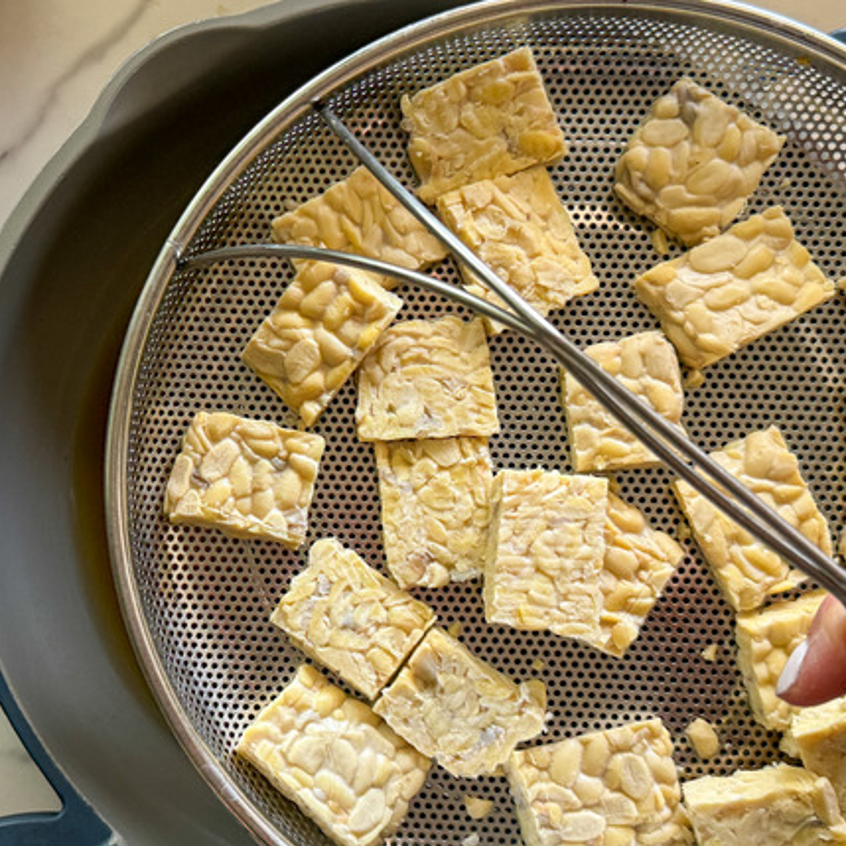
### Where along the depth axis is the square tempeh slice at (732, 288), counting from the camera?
About 35 centimeters

